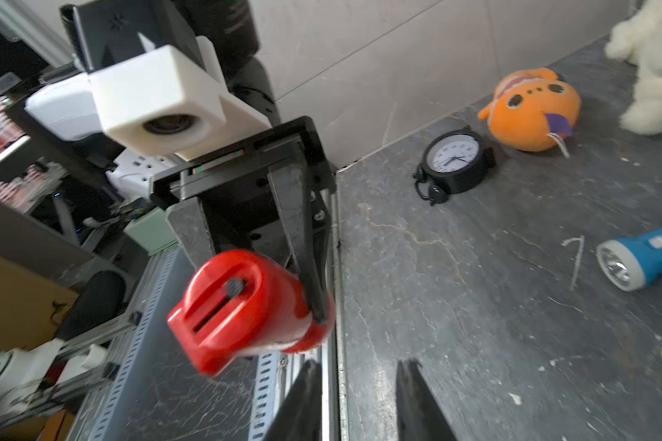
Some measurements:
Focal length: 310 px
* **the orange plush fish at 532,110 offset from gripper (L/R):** 23 cm to the right.
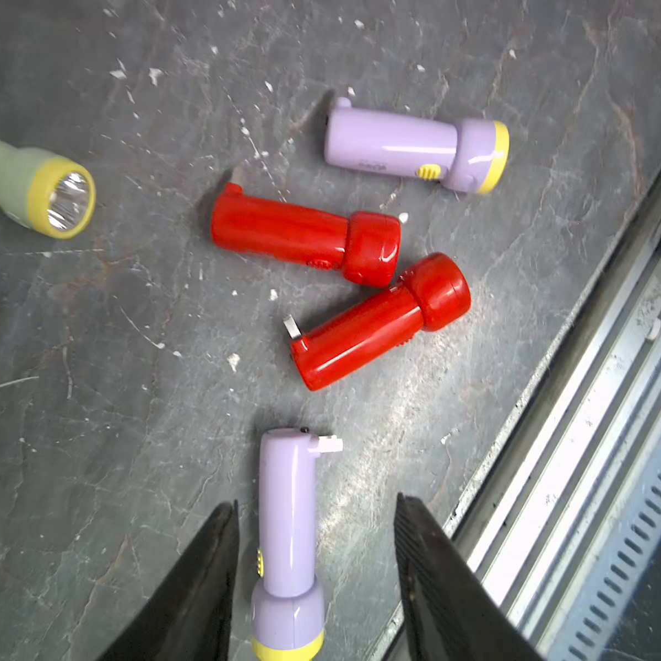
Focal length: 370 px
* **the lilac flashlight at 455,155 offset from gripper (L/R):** 9 cm to the right.
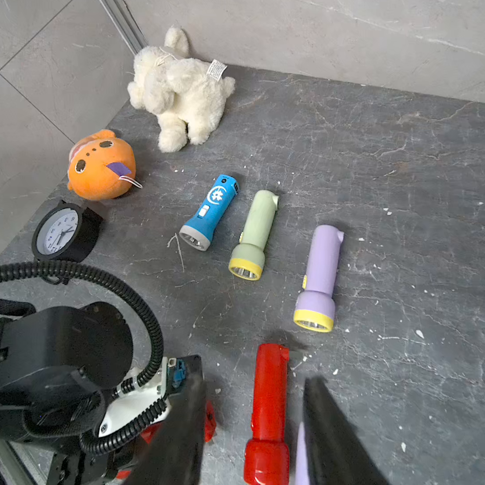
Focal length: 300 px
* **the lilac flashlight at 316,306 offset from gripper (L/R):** 6 cm to the right.
